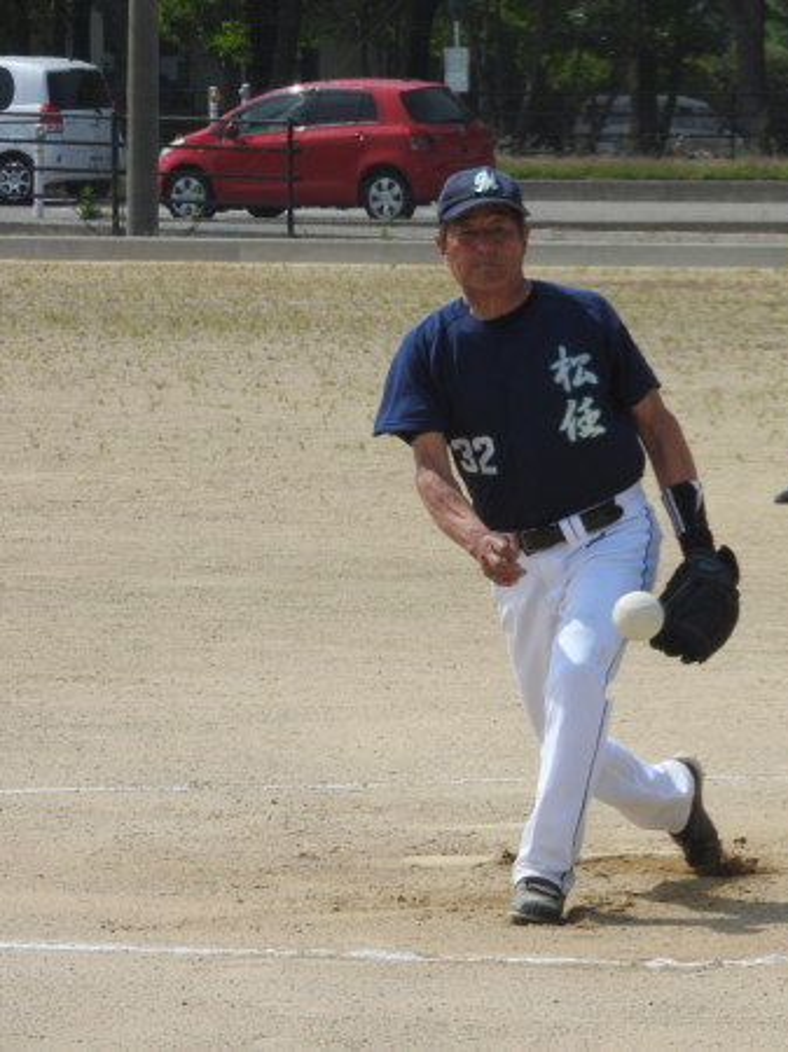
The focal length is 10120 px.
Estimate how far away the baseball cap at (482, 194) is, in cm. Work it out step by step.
Endpoints: (437, 201), (522, 194)
Actual size: about 17.9 cm
Size in pixels = sqrt((522 - 437)^2 + (201 - 194)^2) = 85 px
Depth = focal length * actual size / size in pixels = 10120 * 17.9 / 85 = 2131.2 cm
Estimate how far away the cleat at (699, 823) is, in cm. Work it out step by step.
Endpoints: (677, 757), (710, 874)
Actual size: about 26.2 cm
Size in pixels = sqrt((710 - 677)^2 + (874 - 757)^2) = 122 px
Depth = focal length * actual size / size in pixels = 10120 * 26.2 / 122 = 2173.3 cm
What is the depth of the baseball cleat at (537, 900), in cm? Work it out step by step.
Endpoints: (510, 900), (566, 900)
Actual size: about 11.5 cm
Size in pixels = 566 - 510 = 56 px
Depth = focal length * actual size / size in pixels = 10120 * 11.5 / 56 = 2078.2 cm
